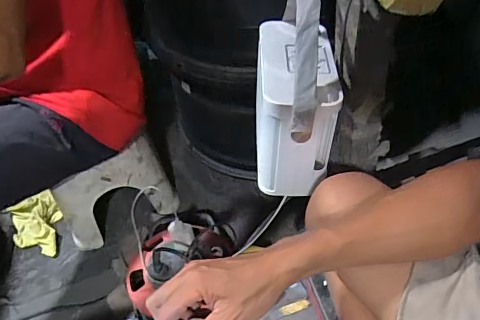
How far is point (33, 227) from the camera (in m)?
0.918
